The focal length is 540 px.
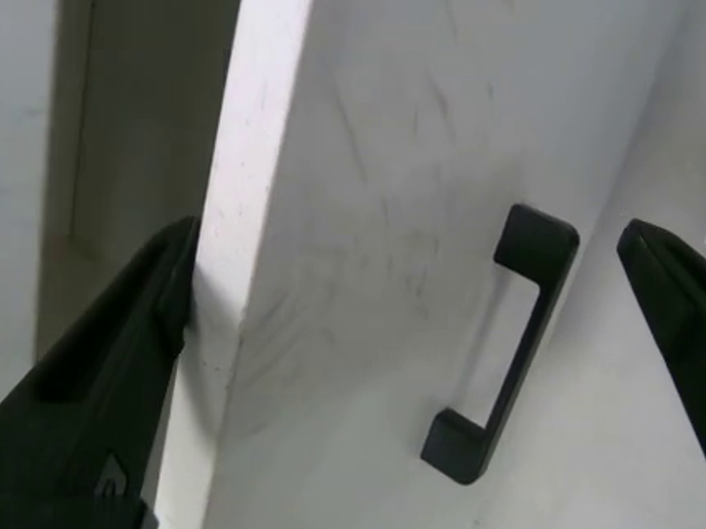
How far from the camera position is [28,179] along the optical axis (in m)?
0.139

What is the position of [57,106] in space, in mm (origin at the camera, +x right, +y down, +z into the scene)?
(-73, -39, 137)

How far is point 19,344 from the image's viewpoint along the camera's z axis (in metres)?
0.153

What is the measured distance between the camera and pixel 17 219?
14.1cm

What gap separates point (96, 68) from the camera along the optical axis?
5.53 inches

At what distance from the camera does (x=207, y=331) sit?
0.106 m

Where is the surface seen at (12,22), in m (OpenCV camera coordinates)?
(-0.076, -0.054, 0.125)

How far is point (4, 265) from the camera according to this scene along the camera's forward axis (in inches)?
5.63

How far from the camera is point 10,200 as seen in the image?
138 mm

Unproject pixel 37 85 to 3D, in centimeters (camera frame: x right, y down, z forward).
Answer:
(-7.5, -4.3, 13.3)

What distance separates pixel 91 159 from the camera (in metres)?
0.148

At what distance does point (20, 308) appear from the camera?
149 mm
